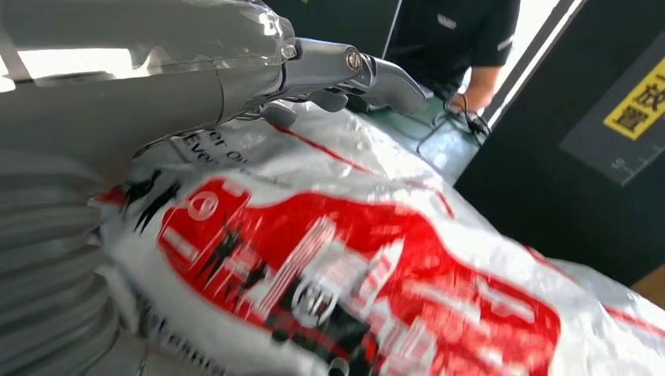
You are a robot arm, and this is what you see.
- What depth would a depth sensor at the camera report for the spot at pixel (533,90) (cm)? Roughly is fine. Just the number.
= 25
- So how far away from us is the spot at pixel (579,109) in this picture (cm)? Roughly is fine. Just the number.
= 24
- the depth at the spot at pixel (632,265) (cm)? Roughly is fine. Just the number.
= 24
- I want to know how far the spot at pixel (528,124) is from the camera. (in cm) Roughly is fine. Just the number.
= 26
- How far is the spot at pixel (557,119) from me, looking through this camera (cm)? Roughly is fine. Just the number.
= 25
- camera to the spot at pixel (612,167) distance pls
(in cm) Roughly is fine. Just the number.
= 24
